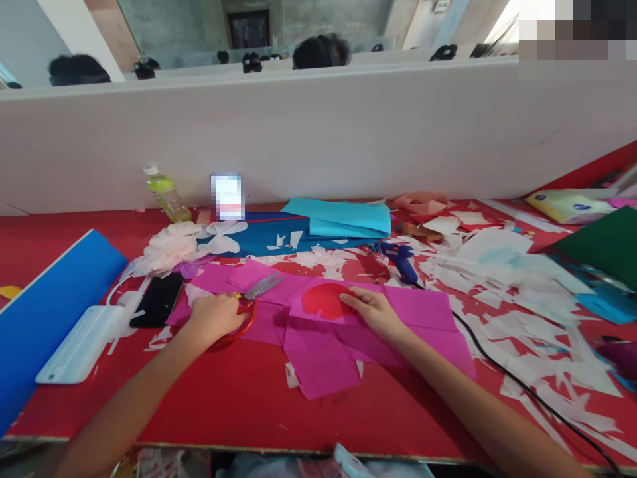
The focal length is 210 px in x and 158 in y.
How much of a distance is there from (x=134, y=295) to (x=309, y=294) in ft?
1.180

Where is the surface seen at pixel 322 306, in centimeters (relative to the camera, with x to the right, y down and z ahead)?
(0.5, 14.7, 35.3)

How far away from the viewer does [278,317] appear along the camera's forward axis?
14.79 inches

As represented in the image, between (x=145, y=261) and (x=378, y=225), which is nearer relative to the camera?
(x=145, y=261)

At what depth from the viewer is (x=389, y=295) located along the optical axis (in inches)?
17.92

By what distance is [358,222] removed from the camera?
1.910ft

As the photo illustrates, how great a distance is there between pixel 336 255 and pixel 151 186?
0.509 meters

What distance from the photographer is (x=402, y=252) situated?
1.490 feet

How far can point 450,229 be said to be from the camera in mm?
619

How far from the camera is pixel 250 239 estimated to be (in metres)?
0.506

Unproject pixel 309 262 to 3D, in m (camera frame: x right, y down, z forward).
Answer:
(-0.023, 0.071, 0.487)

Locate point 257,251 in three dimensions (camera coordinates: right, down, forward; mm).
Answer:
(-148, 41, 488)

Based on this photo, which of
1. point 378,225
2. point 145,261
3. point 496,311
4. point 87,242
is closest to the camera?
point 87,242

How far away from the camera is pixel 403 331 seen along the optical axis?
0.332m

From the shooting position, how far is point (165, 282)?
50.4 cm

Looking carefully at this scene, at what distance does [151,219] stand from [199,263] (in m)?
0.324

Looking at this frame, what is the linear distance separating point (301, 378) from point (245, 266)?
0.917 feet

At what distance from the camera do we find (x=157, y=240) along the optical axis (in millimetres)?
443

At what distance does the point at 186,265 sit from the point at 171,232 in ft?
0.457

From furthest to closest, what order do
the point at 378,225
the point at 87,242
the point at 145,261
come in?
the point at 378,225 → the point at 145,261 → the point at 87,242

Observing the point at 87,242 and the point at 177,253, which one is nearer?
the point at 87,242

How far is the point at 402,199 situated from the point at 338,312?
500 millimetres

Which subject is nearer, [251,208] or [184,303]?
[184,303]
